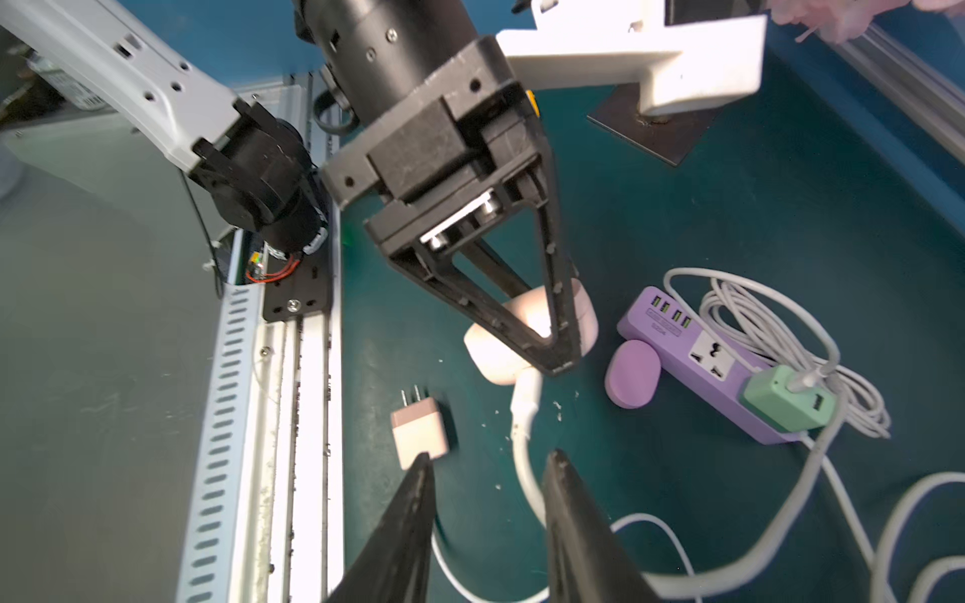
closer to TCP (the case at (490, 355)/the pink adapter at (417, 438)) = the case
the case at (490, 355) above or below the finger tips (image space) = above
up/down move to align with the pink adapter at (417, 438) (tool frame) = down by 160 mm
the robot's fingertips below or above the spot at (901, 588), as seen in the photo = above
